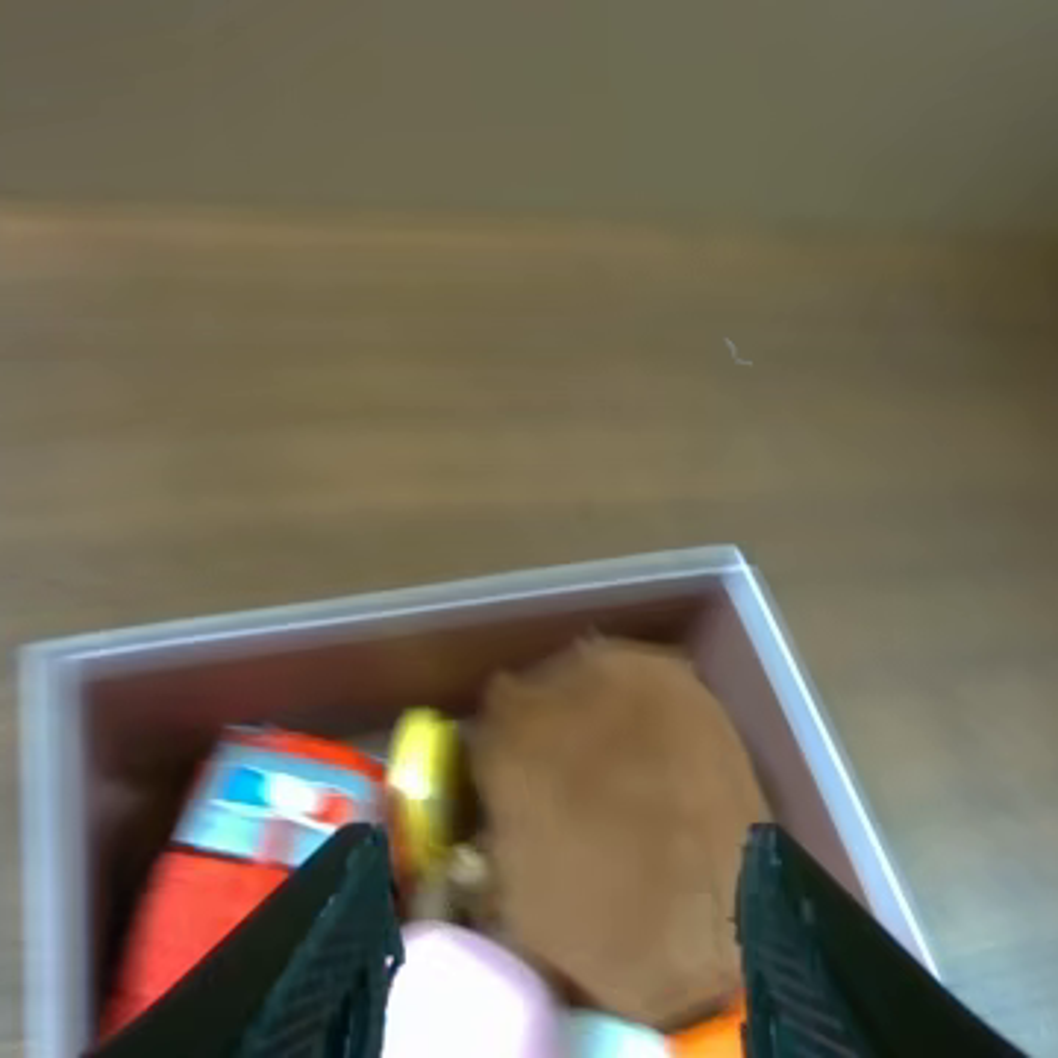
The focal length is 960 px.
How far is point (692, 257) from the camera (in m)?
0.519
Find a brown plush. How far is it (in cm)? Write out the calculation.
Pixel: (618, 789)
Opposite edges: (491, 857), (763, 813)
Apparent span = sqrt((763 - 491)^2 + (857 - 813)^2) = 276 px
Physical span: about 7.4 cm
Depth = focal length * physical span / apparent span = 960 * 7.4 / 276 = 25.7 cm
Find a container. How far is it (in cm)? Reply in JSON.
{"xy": [318, 665], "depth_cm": 26.3}
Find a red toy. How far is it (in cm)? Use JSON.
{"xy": [286, 783], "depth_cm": 23.7}
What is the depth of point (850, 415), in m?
0.477
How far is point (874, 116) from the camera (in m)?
0.502
